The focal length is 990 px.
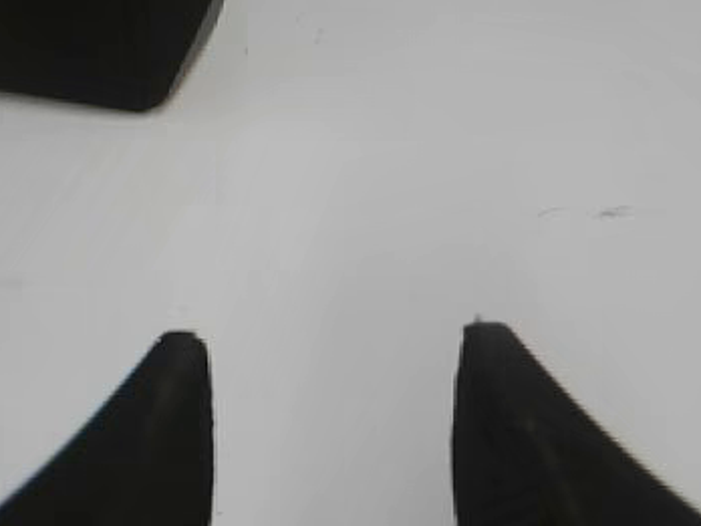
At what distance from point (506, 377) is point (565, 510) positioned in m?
0.024

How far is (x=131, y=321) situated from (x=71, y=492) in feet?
0.940

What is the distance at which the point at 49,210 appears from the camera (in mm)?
386

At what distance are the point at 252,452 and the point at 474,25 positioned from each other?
0.228 m

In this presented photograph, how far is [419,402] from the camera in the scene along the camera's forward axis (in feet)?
1.163

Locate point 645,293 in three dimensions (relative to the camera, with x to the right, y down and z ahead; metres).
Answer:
(0.114, 0.011, 0.384)

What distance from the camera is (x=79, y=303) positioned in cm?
36.6

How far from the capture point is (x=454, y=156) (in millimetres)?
414

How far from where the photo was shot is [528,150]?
418mm

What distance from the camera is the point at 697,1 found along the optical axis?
0.474 meters

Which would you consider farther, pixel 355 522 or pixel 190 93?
pixel 190 93

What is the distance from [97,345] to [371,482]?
0.109 m

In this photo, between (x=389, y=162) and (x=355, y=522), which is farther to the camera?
(x=389, y=162)

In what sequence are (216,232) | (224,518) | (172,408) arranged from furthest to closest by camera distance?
(216,232), (224,518), (172,408)

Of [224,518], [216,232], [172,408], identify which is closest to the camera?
[172,408]

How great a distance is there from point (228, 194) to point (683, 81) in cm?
21.3

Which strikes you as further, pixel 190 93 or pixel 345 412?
pixel 190 93

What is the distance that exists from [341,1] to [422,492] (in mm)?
235

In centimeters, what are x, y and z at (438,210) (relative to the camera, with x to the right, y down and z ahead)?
(3.5, -2.1, 39.8)

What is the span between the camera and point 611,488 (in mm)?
85

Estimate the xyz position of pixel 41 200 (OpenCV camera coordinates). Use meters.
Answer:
(-0.122, -0.025, 0.389)

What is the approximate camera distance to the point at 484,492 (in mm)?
107

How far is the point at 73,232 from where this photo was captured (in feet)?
1.254
